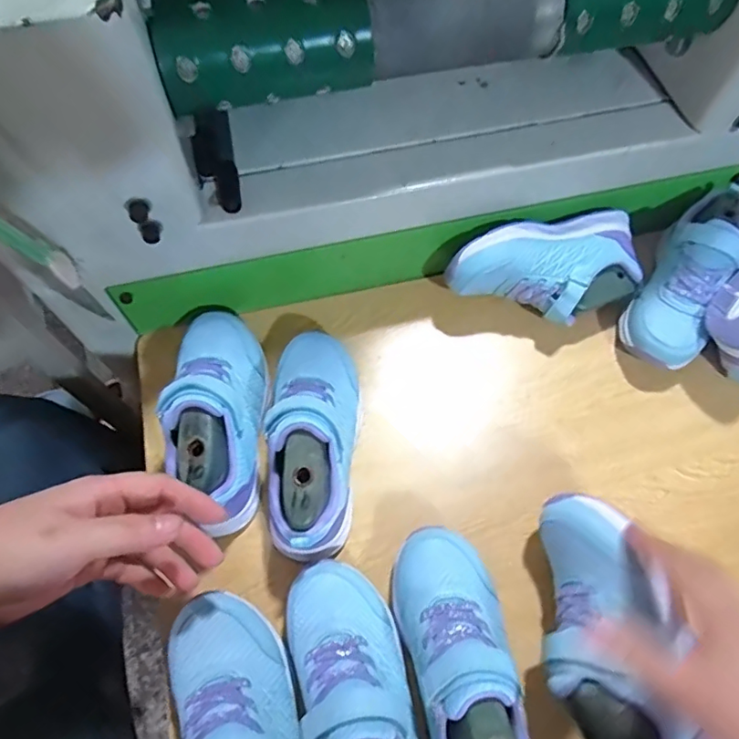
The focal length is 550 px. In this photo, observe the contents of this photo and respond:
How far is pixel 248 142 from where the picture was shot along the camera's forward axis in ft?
1.464

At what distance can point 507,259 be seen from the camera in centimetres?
48.7

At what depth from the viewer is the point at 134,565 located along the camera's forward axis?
0.359 m

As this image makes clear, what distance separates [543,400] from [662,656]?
8.77 inches

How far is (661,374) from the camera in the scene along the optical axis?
51.9 cm

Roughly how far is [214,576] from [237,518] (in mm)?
51

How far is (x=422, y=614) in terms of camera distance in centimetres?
38.1

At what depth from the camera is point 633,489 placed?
1.540 feet

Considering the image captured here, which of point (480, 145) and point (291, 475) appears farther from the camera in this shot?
point (480, 145)

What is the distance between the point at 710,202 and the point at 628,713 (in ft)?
1.471

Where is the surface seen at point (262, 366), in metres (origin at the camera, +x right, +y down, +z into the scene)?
(-0.094, -0.003, 0.482)

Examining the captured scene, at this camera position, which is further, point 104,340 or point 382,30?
point 104,340

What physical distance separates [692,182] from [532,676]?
1.562 ft

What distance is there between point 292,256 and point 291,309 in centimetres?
7.0

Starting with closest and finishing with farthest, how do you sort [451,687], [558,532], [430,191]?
[451,687] → [558,532] → [430,191]

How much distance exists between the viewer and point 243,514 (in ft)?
1.434

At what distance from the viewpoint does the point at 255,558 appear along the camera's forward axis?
443 millimetres

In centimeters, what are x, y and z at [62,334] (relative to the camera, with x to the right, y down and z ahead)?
(-74.9, -8.6, 133.5)

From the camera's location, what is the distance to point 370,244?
1.628ft

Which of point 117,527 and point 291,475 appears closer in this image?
point 117,527

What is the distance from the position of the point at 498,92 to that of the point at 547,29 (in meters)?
0.115

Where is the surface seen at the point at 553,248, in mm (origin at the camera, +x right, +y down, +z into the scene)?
(167, -110, 495)

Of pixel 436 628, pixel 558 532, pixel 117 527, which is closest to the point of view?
pixel 117 527
